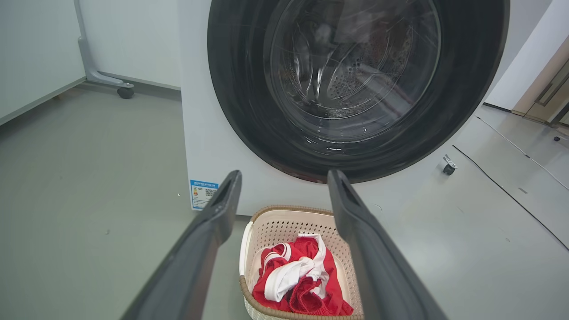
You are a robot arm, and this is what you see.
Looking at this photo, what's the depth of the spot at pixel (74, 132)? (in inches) 30.7
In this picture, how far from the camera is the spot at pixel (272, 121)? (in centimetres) 43.2
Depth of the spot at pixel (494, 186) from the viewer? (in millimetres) 1253
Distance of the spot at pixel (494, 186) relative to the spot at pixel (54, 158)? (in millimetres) 2088
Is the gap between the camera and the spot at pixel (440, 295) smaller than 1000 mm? yes
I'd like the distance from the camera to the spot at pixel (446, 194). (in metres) 1.047
